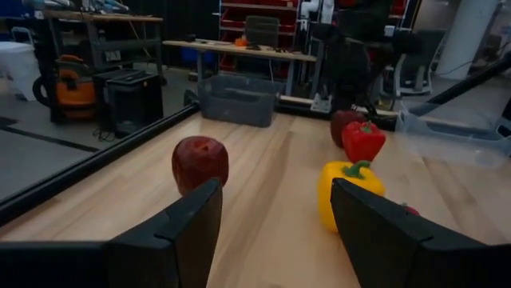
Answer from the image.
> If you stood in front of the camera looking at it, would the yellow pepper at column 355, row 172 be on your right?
no
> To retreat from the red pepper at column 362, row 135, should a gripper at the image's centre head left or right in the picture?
left
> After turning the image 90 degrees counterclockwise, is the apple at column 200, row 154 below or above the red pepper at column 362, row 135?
below
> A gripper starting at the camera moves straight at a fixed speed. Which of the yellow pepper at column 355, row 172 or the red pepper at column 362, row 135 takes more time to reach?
the red pepper
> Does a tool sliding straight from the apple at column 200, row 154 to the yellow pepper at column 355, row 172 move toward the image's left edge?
no
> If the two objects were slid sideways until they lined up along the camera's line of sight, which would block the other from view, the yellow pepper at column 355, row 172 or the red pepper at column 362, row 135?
the yellow pepper
